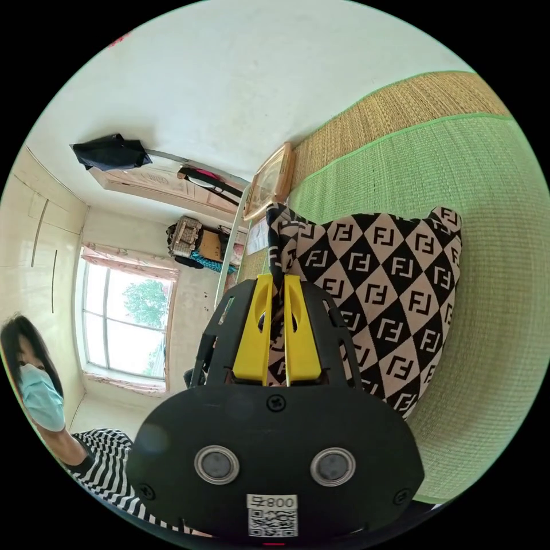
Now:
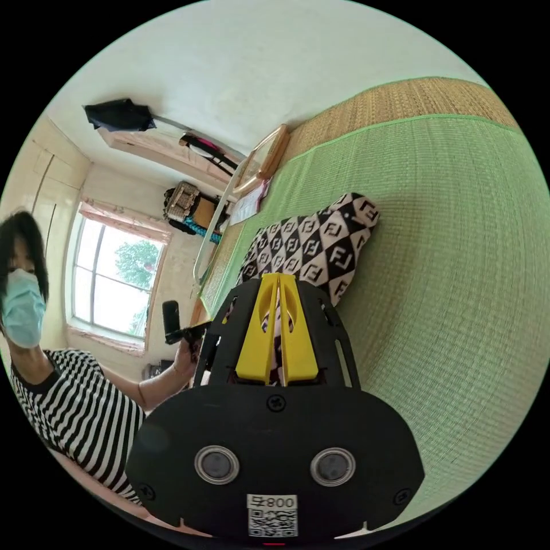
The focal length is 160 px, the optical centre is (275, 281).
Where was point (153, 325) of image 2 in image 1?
[172, 365]
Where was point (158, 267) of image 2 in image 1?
[170, 305]
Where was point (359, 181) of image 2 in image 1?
[403, 194]
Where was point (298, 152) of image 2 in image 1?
[313, 168]
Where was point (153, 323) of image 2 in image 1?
[172, 363]
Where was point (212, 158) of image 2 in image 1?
[214, 188]
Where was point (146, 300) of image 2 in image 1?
[161, 339]
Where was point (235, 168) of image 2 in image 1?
[239, 195]
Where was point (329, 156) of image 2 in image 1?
[355, 169]
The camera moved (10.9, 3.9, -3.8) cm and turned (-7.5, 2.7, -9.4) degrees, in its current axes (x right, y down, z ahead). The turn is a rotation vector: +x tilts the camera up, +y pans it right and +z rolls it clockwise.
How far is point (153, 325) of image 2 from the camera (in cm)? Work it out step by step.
In image 1: (172, 365)
Lens distortion: too large to triangulate
Depth by eye: about 274.7 cm
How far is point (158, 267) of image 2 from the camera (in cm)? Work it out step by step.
In image 1: (170, 305)
Lens distortion: too large to triangulate
Depth by eye: about 260.3 cm
